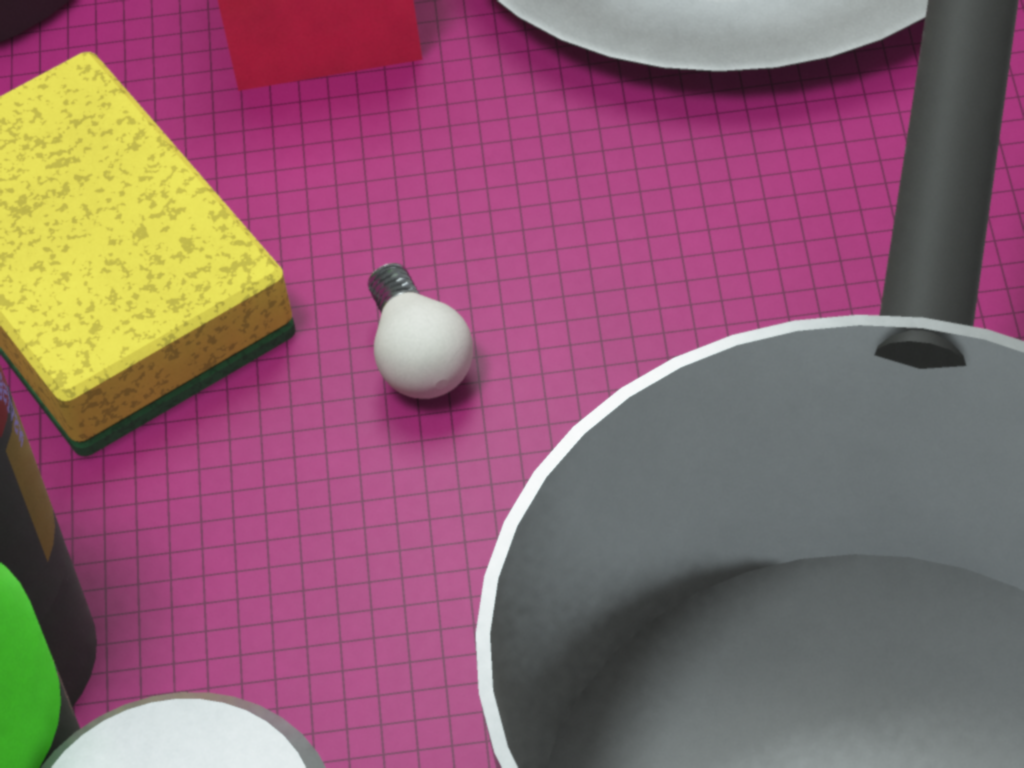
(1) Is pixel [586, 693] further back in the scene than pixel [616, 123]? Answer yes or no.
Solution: No.
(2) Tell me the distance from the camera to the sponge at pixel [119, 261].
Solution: 785mm.
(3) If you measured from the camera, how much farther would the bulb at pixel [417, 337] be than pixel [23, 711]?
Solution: 188mm.
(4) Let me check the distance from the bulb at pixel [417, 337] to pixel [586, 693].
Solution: 109mm.
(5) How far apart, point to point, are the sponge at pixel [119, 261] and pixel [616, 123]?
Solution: 152mm.
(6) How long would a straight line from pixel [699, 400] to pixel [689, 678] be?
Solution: 82mm.
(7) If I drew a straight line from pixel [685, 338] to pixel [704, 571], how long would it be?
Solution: 84mm.
